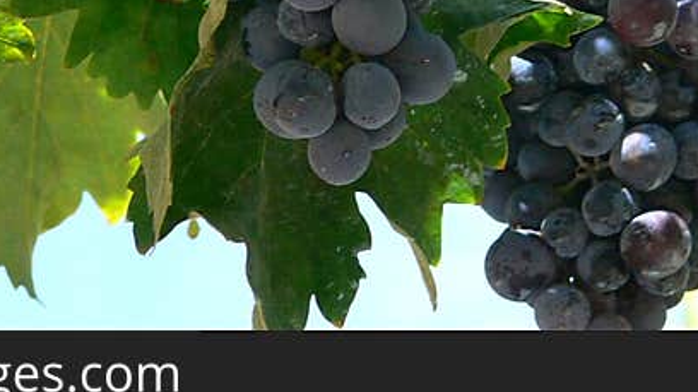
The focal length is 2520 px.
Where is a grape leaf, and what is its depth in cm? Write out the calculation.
Pixel: (291, 192)
Endpoints: (134, 237), (585, 21)
Size in the image = sqrt((585 - 134)**2 + (237 - 21)**2) = 500 px
Actual size ~ 13.7 cm
Distance = focal length * actual size / size in the image = 2520 * 13.7 / 500 = 69.0 cm
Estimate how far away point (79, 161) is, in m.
0.896
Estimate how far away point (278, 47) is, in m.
0.663
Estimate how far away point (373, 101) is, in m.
0.644
